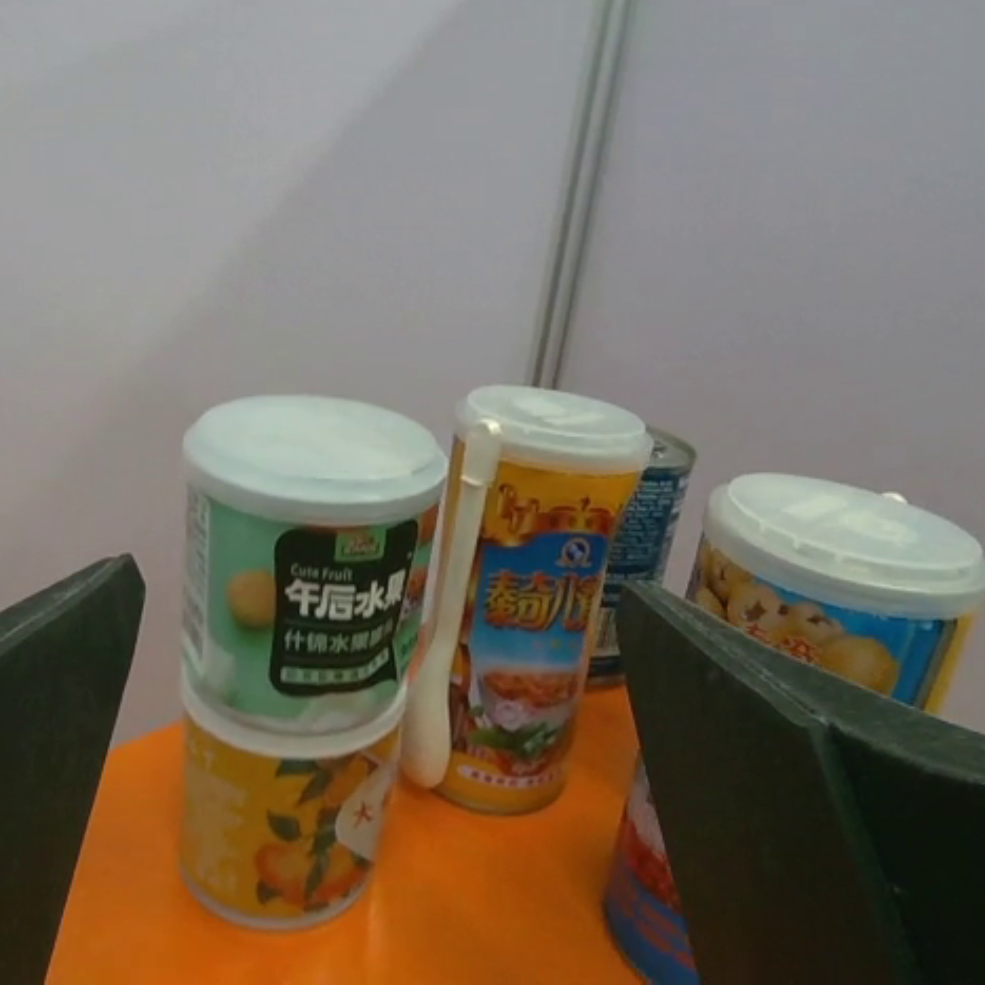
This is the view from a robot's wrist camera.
How far is the translucent white lid at pixel (x=313, y=458) from the end effector fingertips? Use inches. Roughly is fine.
approximately 2 inches
How far the fingers are from the can at pixel (x=285, y=815)? Use inches. Roughly is fine.
approximately 4 inches
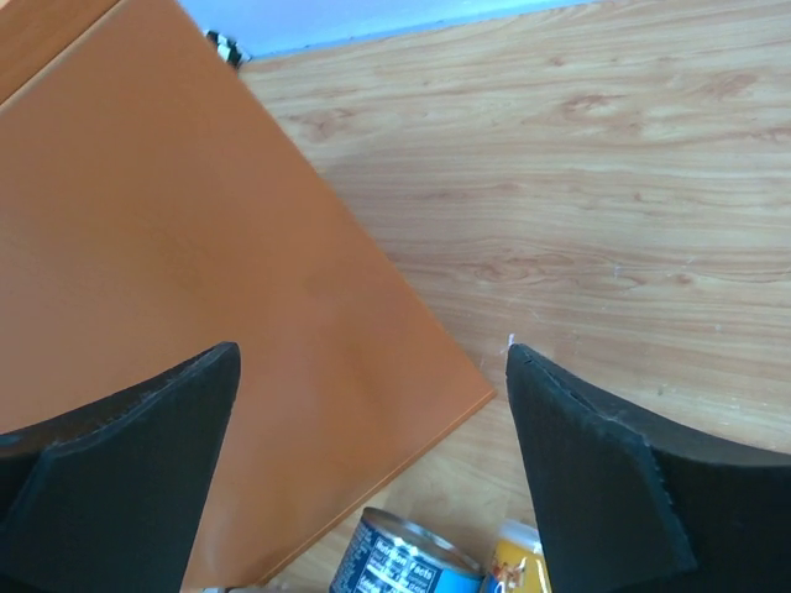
How far is the small can at pixel (x=397, y=556) from the end effector fingertips? Use inches. Roughly is fine.
approximately 7 inches
